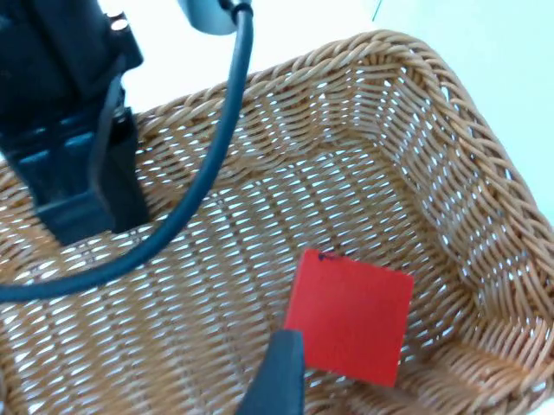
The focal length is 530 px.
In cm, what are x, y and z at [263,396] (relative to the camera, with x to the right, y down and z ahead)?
(-0.2, 2.8, 8.5)

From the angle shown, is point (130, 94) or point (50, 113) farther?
point (130, 94)

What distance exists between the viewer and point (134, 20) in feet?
2.092

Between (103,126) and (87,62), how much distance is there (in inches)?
0.99

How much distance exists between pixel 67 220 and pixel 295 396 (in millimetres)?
140

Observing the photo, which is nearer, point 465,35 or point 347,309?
point 347,309

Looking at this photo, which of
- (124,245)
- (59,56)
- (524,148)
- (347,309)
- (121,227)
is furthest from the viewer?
(524,148)

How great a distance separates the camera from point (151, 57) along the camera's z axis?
62.0 centimetres

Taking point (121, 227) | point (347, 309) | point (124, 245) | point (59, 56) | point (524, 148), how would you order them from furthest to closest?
point (524, 148) → point (124, 245) → point (121, 227) → point (347, 309) → point (59, 56)

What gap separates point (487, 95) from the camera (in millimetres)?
581

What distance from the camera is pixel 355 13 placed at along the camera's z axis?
27.54 inches

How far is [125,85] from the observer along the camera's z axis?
599 millimetres

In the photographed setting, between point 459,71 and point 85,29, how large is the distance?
0.499 m

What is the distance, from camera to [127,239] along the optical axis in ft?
1.085

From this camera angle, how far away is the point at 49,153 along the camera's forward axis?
20.7 centimetres

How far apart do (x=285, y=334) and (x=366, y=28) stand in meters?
0.654

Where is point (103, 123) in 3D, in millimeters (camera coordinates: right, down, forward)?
(-70, -40, 214)

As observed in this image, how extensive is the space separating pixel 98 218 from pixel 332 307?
0.113 meters

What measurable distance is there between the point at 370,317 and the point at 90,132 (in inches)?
5.86

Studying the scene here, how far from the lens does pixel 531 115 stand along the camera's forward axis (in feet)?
1.775

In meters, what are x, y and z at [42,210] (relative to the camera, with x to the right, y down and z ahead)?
(-0.083, -0.004, 0.190)

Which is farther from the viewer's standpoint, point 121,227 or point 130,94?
point 130,94

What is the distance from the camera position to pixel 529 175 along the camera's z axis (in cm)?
57.7
